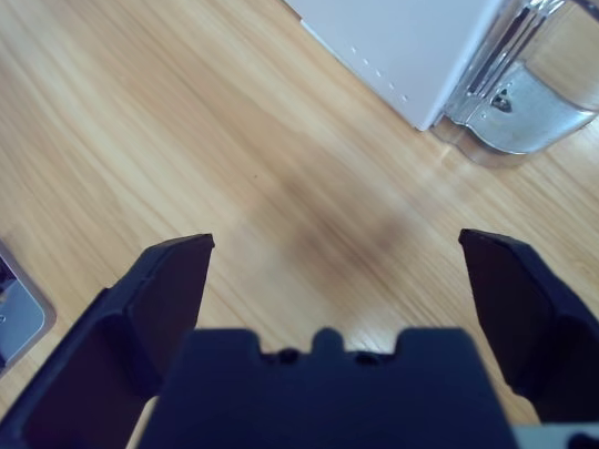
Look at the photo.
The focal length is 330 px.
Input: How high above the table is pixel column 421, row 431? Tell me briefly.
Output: It's 0.176m up.
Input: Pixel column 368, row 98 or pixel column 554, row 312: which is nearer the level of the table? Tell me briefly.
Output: Pixel column 368, row 98 is lower.
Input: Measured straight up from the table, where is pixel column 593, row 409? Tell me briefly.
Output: It's 0.152m up.
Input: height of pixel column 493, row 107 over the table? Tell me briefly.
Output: Its height is 0.046m.
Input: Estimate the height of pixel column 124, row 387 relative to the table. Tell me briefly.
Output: Its height is 0.142m.
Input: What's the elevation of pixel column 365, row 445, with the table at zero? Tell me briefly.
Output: It's 0.178m up.
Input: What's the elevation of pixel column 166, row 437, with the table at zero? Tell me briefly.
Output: It's 0.176m up.
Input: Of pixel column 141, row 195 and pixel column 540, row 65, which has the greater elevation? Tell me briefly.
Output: It's pixel column 540, row 65.
